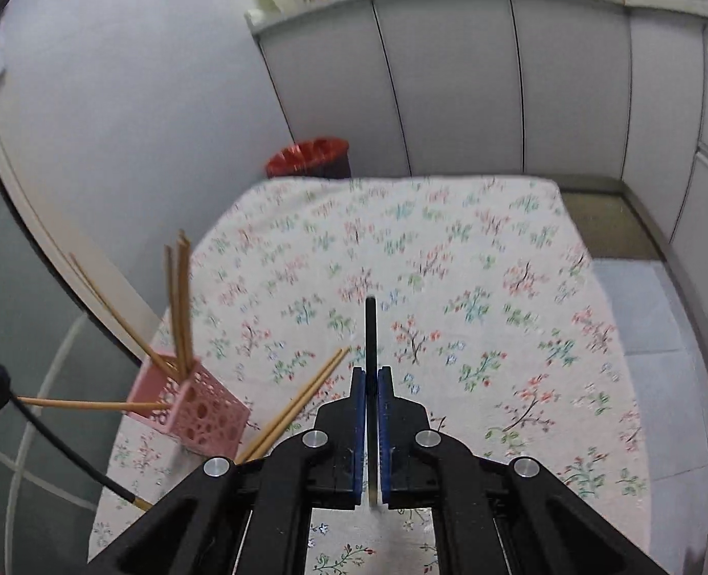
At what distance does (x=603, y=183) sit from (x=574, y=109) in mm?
309

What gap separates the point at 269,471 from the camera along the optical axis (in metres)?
0.07

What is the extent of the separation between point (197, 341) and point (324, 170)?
1.964 feet

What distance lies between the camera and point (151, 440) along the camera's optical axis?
30.3 centimetres

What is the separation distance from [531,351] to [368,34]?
0.95 m

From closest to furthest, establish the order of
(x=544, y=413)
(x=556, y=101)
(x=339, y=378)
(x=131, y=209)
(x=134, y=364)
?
(x=544, y=413)
(x=339, y=378)
(x=134, y=364)
(x=131, y=209)
(x=556, y=101)

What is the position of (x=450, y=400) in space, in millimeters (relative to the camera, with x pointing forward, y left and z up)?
(262, -86, -101)

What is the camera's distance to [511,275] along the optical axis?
33.8cm

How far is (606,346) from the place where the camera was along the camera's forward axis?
237 millimetres

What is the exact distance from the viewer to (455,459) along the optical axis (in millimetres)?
68

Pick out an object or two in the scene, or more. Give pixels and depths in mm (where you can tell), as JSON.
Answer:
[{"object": "pink basket", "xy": [189, 408], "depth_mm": 227}, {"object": "tablecloth", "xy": [475, 272], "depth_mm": 357}, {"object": "red-lined bin", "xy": [308, 158]}]

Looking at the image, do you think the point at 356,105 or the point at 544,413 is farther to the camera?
the point at 356,105

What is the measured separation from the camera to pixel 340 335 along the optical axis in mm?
349

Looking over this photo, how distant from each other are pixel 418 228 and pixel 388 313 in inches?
6.05

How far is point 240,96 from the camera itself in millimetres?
771

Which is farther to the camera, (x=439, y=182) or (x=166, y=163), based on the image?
(x=166, y=163)

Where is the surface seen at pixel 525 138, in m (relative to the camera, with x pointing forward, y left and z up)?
(0.831, -0.546, 0.493)

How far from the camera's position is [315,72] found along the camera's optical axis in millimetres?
849
